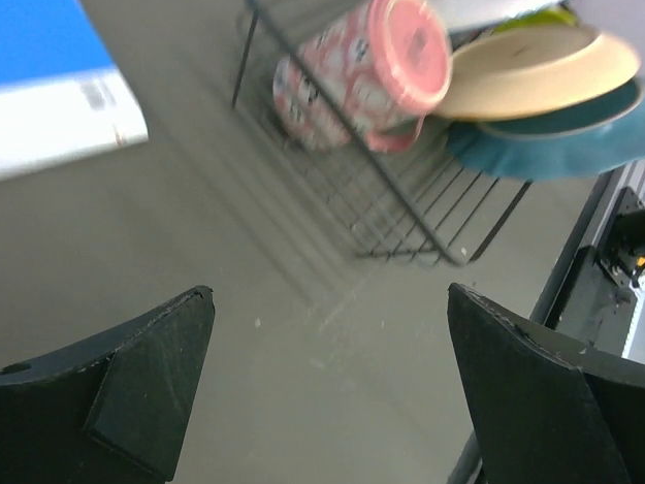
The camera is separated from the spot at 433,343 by three hundred ninety-two millimetres.
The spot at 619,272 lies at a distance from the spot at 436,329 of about three hundred sixty-three millimetres.
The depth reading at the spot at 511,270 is four hundred seventy-four millimetres.
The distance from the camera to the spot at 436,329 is three hundred ninety-seven millimetres.
